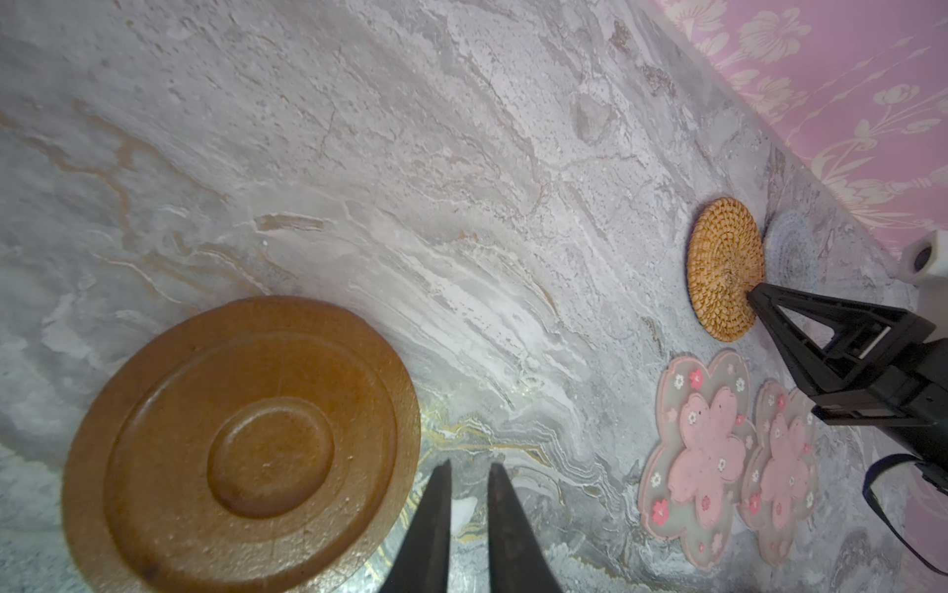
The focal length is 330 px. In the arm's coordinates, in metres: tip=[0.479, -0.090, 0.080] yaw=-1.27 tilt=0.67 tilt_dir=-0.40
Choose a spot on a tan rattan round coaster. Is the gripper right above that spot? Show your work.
Tan rattan round coaster: pixel (726, 252)
Spot straight below the gripper: (408, 420)
Error right in the image ~ 0.256 m
Error up in the image ~ 0.084 m
Image right, in the arm's axes = (cos(yaw), sin(yaw)) = (cos(-1.27), sin(-1.27)) = (0.296, -0.955)
Image up, in the arm's axes = (-sin(yaw), cos(yaw)) = (0.955, 0.296)
Move = error right * image right + error up * image up = 0.256 * (0.296, -0.955) + 0.084 * (0.955, 0.296) = (0.156, -0.220) m
Goal = tip + move = (0.479, -0.090) + (0.156, -0.220) = (0.635, -0.310) m
Distance to move = sqrt(0.156**2 + (-0.220)**2) = 0.270 m
Lined up (within 0.02 m)? 0.270 >= 0.02, so no
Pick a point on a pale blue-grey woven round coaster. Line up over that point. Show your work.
Pale blue-grey woven round coaster: pixel (788, 241)
Spot straight below the gripper: (408, 420)
Error right in the image ~ 0.361 m
Error up in the image ~ 0.100 m
Image right, in the arm's axes = (cos(yaw), sin(yaw)) = (cos(-1.27), sin(-1.27)) = (0.296, -0.955)
Image up, in the arm's axes = (-sin(yaw), cos(yaw)) = (0.955, 0.296)
Move = error right * image right + error up * image up = 0.361 * (0.296, -0.955) + 0.100 * (0.955, 0.296) = (0.202, -0.315) m
Goal = tip + move = (0.479, -0.090) + (0.202, -0.315) = (0.681, -0.405) m
Distance to move = sqrt(0.202**2 + (-0.315)**2) = 0.374 m
Lined up already (within 0.02 m)? 0.374 >= 0.02, so no
